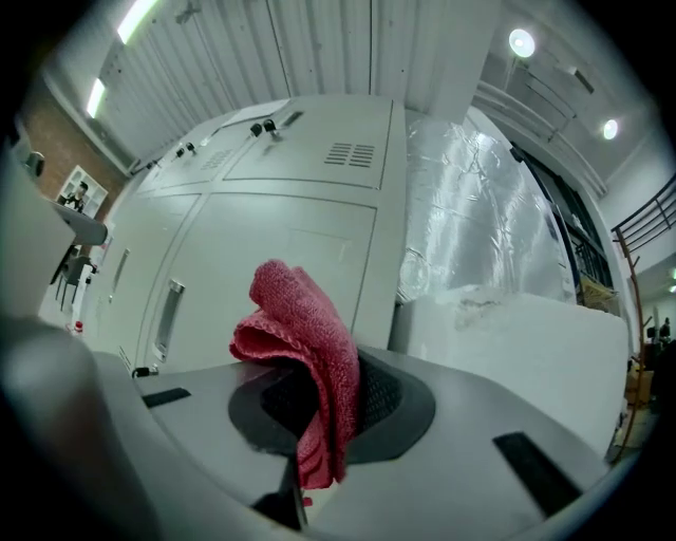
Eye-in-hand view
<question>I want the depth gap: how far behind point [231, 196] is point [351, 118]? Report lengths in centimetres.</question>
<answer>6.1 cm</answer>
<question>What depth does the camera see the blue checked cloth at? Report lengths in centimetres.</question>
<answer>Blue checked cloth not visible</answer>
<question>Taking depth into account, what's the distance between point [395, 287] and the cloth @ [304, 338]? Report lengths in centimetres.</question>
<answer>9.8 cm</answer>
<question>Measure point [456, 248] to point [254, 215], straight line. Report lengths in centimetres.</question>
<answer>30.3 cm</answer>
